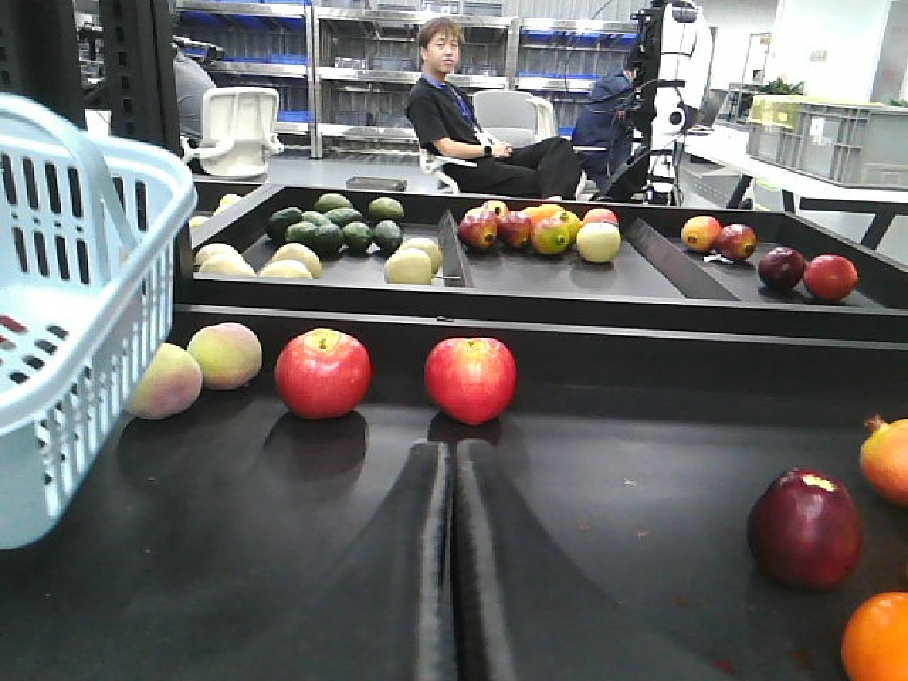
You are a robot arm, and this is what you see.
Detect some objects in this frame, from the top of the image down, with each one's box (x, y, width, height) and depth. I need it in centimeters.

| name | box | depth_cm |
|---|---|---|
| white plastic basket | [0, 94, 196, 455] | 52.2 |
| black divided tray | [179, 184, 729, 158] | 128.0 |
| red apple | [582, 207, 37, 19] | 150.1 |
| red apple | [457, 210, 41, 41] | 138.2 |
| red apple | [498, 211, 34, 37] | 141.9 |
| red apple | [681, 216, 41, 37] | 145.3 |
| dark red apple | [712, 223, 46, 39] | 139.8 |
| dark red apple | [758, 247, 48, 44] | 122.1 |
| red apple | [803, 254, 55, 48] | 116.5 |
| black divided tray | [0, 305, 908, 376] | 58.6 |
| peach | [187, 322, 75, 68] | 76.8 |
| red apple | [274, 328, 98, 91] | 70.1 |
| red apple | [424, 338, 92, 88] | 70.8 |
| peach | [126, 343, 77, 77] | 70.1 |
| orange fruit | [860, 416, 48, 90] | 62.3 |
| dark red apple | [748, 468, 115, 122] | 50.1 |

